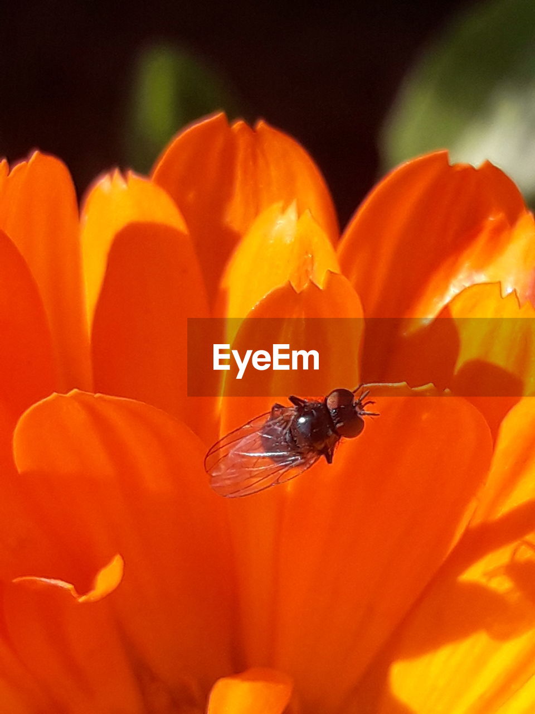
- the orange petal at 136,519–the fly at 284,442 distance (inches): 0.2
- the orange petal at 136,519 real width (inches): 0.3
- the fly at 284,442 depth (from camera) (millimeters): 51
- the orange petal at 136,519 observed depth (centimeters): 5.0
